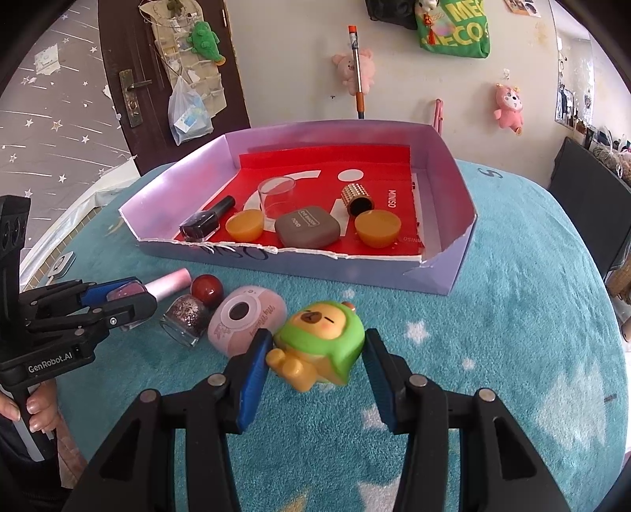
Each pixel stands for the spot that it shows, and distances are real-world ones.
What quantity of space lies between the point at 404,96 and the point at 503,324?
1184 millimetres

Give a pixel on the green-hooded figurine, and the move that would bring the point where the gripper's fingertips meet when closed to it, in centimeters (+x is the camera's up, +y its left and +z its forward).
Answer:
[322,347], offset (0.6, -0.1, -3.4)

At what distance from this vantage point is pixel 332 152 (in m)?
0.298

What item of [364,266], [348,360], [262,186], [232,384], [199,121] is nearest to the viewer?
[232,384]

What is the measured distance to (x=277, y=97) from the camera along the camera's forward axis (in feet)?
3.489

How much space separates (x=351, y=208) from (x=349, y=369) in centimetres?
14.8

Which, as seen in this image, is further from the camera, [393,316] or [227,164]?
[227,164]

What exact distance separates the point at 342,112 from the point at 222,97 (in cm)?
63.0

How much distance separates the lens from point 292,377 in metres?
0.093

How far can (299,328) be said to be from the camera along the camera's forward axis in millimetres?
103

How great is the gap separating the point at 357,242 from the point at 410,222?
2.25 inches

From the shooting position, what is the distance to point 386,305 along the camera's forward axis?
0.155m

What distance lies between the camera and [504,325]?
12.6cm

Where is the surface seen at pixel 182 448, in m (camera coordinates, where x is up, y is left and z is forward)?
(-0.106, 0.081, 0.100)

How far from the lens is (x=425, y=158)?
26.8 centimetres

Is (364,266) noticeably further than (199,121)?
No

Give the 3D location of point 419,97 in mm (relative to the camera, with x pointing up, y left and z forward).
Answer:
(833, -485, 840)

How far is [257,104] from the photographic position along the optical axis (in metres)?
1.123
